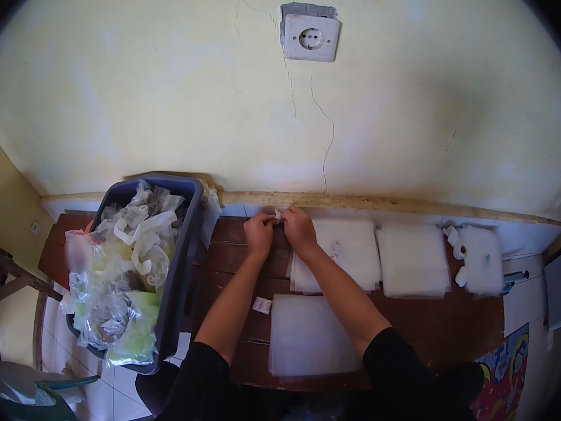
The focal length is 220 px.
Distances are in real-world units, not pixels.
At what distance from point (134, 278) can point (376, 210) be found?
2.050ft

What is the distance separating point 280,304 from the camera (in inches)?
18.35

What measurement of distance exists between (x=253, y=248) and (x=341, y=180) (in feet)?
0.890

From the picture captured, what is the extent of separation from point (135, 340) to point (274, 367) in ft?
0.984

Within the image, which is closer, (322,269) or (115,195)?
(322,269)

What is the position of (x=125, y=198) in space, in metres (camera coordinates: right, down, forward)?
(-0.456, -0.041, 0.516)

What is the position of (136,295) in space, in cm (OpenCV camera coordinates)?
(-28.7, 16.9, 33.4)

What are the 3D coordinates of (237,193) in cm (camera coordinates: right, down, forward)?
(-11.7, -4.6, 58.8)

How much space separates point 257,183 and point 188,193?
0.603ft

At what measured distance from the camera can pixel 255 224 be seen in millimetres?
511

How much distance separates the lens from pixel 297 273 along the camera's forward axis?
0.500 meters

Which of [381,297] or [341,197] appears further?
[341,197]

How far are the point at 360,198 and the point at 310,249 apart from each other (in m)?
0.220

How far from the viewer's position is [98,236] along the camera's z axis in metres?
0.417

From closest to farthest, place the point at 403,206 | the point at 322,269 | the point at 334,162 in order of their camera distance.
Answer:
the point at 322,269 < the point at 334,162 < the point at 403,206

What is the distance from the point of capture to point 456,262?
469 millimetres

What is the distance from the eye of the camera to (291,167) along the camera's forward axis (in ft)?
1.664

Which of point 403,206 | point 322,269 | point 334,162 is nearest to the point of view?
point 322,269

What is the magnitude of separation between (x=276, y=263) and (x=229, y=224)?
0.178m

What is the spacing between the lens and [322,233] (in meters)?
0.537

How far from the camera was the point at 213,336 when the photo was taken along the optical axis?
0.991ft

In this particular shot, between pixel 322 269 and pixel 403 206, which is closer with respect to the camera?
pixel 322 269

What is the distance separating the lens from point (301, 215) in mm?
495
